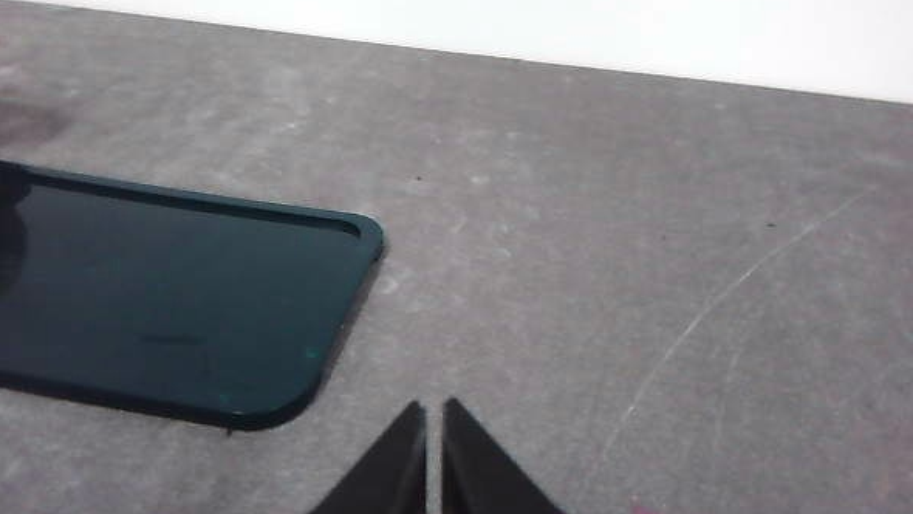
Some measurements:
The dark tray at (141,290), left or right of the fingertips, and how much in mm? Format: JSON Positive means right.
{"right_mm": -139}
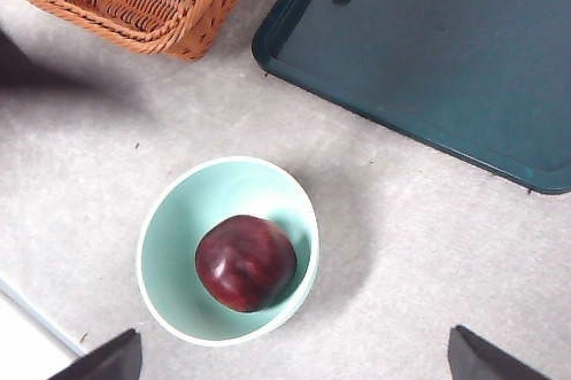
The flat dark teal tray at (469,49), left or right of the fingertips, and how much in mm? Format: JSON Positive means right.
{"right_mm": 122}
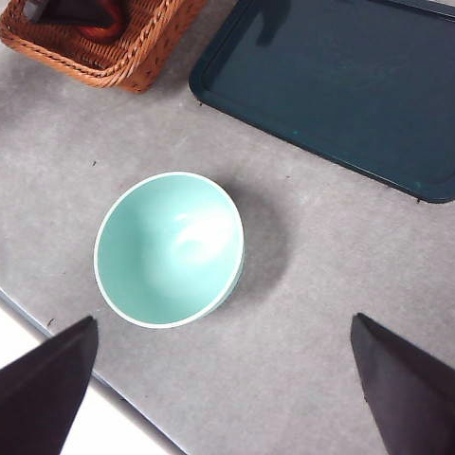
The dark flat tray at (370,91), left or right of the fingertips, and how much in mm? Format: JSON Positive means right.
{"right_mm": 122}
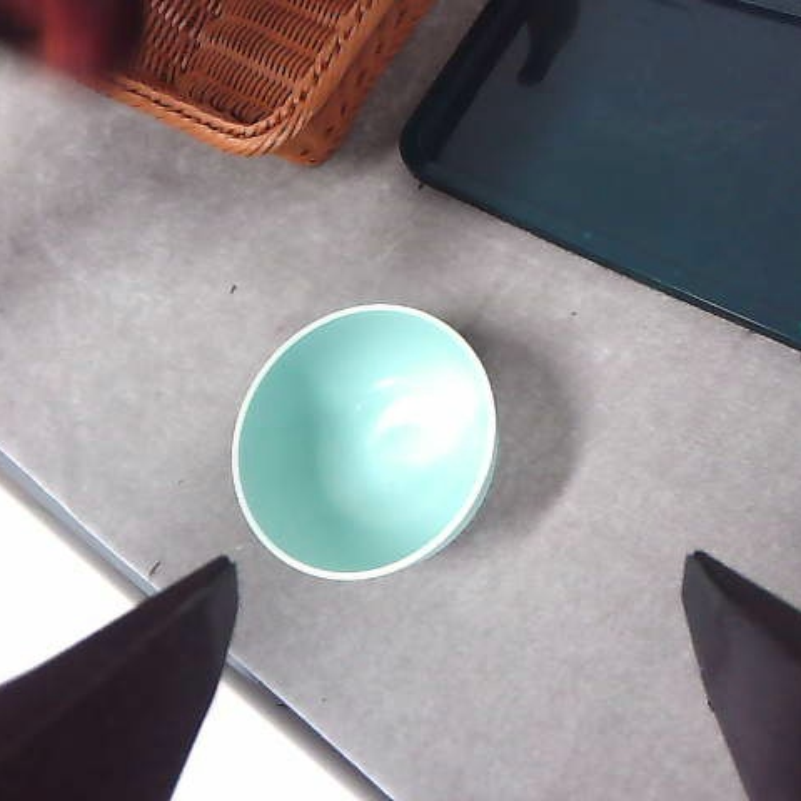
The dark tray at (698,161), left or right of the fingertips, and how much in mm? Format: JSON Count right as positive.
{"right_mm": 115}
